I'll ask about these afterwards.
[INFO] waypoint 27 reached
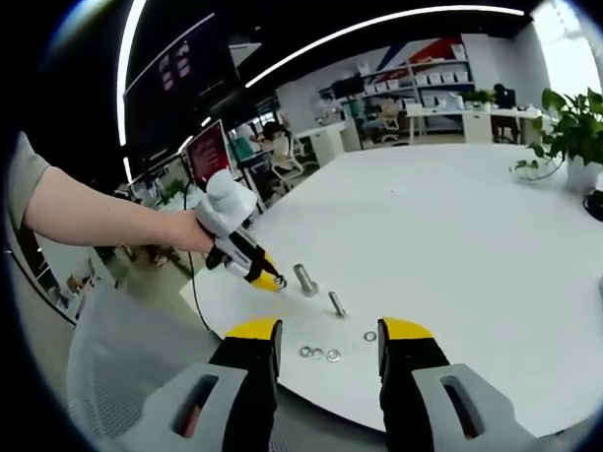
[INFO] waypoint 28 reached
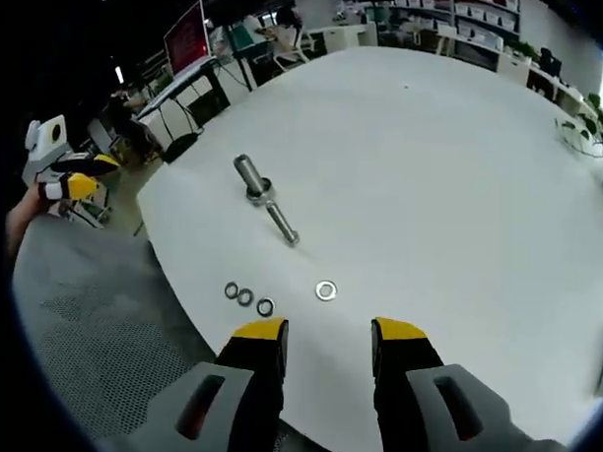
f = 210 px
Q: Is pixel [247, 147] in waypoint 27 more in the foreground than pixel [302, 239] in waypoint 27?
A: No
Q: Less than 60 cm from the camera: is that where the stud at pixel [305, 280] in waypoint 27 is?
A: Yes
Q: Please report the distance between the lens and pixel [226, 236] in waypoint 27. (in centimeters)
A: Approx. 28 cm
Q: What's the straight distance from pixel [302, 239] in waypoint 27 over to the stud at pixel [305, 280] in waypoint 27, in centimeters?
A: Approx. 21 cm
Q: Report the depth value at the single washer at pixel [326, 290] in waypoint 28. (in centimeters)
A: Approx. 18 cm
